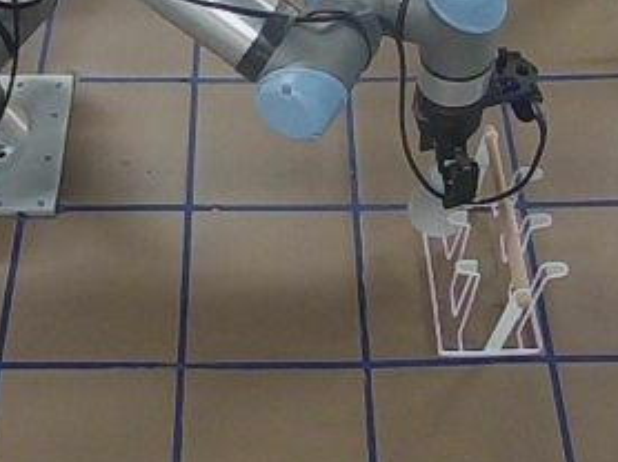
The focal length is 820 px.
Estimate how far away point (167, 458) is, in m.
1.002
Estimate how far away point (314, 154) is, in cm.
122.7
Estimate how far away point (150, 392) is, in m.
1.042
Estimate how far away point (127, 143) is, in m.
1.234
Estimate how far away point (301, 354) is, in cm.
106.6
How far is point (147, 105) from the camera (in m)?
1.271
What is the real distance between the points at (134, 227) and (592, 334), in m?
0.638
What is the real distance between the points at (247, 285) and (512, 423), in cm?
38.4
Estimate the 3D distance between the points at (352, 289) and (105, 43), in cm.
58.7
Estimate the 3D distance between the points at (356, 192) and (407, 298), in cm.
18.0
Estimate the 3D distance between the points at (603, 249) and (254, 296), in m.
0.490
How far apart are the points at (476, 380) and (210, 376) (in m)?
0.341
